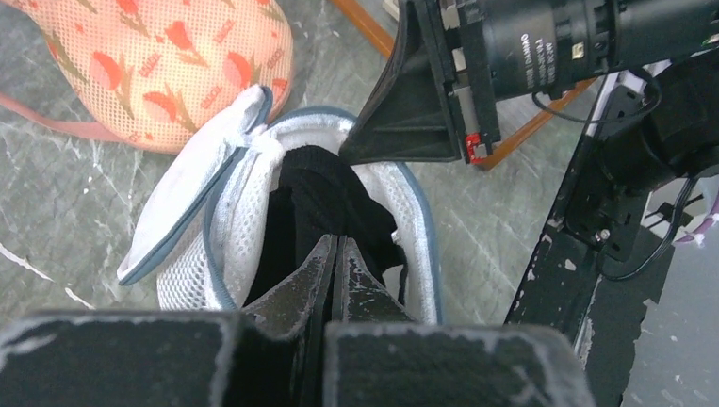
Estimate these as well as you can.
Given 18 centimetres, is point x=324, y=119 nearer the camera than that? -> No.
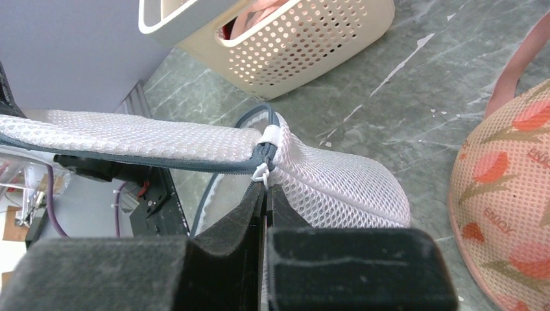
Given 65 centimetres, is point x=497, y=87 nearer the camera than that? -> Yes.
